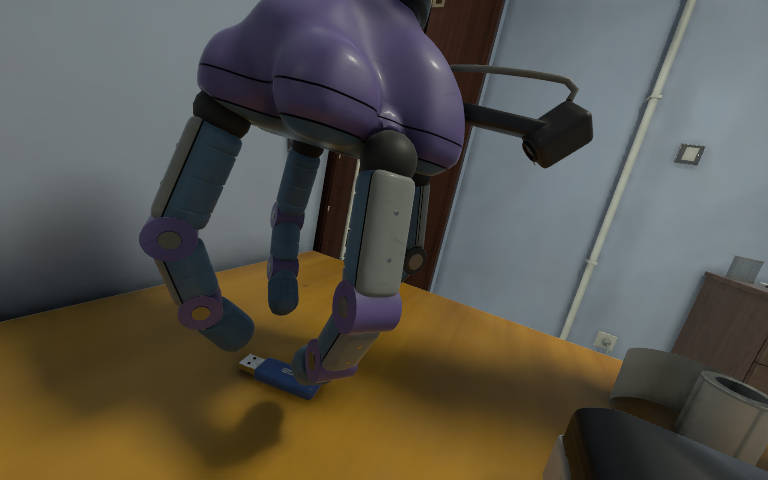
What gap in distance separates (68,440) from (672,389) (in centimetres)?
43.3

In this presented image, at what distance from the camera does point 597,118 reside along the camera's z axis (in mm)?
1437

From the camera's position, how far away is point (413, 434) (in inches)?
7.10

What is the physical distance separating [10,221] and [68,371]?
12.2 cm

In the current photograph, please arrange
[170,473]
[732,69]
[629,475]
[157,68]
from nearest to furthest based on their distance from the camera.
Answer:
[629,475] → [170,473] → [157,68] → [732,69]

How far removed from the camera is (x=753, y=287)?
1066 millimetres

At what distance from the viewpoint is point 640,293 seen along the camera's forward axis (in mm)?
1446

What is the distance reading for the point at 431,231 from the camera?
5.081 ft

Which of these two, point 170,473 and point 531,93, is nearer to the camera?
point 170,473

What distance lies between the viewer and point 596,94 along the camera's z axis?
4.685 feet

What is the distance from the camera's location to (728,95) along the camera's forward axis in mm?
1245

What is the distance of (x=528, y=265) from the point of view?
163.8cm

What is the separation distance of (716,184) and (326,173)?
69.99 inches

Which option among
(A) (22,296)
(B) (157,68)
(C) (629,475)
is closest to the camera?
(C) (629,475)

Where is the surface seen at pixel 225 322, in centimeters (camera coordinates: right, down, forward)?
(-8.5, 4.4, 15.5)

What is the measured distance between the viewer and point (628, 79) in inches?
54.04

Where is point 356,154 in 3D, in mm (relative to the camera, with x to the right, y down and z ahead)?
(-13, -42, 141)

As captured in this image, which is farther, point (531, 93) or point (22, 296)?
point (531, 93)

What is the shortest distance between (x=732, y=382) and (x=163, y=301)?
18.94 inches

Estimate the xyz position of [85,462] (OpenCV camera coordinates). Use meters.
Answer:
(-0.134, 0.100, 0.130)

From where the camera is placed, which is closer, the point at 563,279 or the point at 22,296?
the point at 22,296

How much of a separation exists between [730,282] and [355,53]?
5.876 feet

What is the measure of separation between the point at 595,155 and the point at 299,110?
178.8 cm
